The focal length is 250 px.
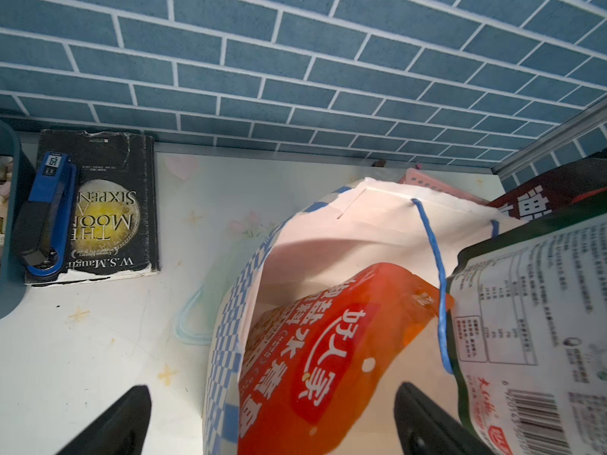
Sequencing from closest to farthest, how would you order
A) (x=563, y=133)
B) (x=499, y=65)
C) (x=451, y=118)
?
(x=499, y=65) → (x=451, y=118) → (x=563, y=133)

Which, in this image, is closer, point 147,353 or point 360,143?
point 147,353

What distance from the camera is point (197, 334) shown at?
0.331 meters

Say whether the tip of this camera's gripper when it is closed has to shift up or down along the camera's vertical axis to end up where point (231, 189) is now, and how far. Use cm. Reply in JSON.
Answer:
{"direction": "up", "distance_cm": 11.6}

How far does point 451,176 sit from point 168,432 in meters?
0.756

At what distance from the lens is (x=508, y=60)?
1.480 ft

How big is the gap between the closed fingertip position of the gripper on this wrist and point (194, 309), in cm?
29.4

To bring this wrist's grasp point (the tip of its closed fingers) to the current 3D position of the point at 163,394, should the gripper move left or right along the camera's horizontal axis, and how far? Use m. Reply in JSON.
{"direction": "left", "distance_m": 0.165}

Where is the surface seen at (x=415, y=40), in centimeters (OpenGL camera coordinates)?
(14.9, 23.6, -38.6)

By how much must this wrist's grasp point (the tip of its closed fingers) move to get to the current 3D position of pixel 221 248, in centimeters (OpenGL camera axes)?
(-12.0, 2.4, -30.0)

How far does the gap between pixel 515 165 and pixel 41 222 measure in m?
0.983

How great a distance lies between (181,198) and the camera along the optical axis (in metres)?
0.395

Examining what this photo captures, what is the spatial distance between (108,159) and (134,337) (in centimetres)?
24.8

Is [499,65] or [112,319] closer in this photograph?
[112,319]

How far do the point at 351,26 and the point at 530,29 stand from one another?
0.259 m

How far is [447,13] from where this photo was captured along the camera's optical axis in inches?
14.37

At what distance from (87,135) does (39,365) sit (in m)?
0.298

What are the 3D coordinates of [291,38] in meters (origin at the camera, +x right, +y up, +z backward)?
(-0.018, 0.224, -0.339)

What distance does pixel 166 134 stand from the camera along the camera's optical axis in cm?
42.3

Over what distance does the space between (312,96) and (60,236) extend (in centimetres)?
40.2

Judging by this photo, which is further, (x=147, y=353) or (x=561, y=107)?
(x=561, y=107)

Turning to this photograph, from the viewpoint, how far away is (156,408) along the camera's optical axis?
0.283 meters

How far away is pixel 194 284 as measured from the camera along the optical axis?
0.354 m

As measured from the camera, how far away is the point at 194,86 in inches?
14.40

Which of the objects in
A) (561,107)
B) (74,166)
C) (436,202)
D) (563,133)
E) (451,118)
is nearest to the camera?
(436,202)

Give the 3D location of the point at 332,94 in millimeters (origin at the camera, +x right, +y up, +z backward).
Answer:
(42, 196, -428)

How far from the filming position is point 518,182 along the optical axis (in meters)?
0.745
